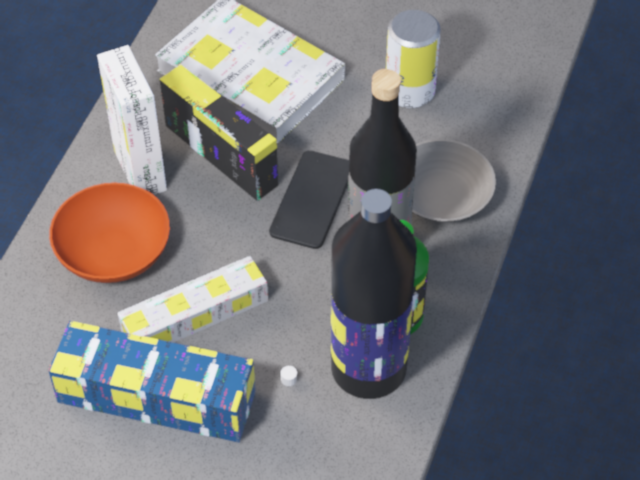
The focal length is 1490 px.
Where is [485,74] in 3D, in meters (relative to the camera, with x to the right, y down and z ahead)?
(0.221, -0.221, 1.990)

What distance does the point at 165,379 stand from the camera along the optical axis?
1.628m

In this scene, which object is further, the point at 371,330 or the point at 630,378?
the point at 630,378

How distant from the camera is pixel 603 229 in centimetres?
271.0

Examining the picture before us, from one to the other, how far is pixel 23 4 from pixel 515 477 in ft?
4.673

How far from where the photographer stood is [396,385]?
1.693m

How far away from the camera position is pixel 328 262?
180.7cm

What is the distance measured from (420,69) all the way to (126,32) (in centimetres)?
124.8

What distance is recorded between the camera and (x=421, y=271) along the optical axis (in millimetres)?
1656

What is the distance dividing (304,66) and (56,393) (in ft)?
1.849

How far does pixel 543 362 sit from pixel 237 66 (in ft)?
2.886

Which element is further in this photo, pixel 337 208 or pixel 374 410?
pixel 337 208

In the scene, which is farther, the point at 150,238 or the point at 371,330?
the point at 150,238

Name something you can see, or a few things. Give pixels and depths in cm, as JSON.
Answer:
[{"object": "box", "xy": [220, 132], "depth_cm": 182.3}, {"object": "bottle", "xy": [372, 299], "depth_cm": 153.1}]

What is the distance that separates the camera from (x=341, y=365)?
1662mm

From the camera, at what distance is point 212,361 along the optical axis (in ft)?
5.384

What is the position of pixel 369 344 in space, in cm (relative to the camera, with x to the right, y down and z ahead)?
(5.3, 11.2, 160.0)

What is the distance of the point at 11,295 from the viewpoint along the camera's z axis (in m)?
1.780
